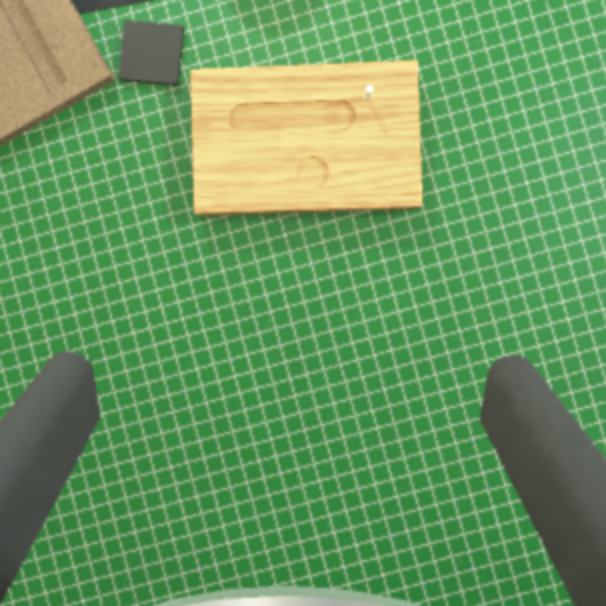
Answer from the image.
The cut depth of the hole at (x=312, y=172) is 0.003 metres.
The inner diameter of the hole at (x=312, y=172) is 0.027 metres.
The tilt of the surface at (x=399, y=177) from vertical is 90 degrees.
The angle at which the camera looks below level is 86 degrees.
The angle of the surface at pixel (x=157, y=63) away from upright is 90 degrees.
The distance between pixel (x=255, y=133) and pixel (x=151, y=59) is 0.114 metres.
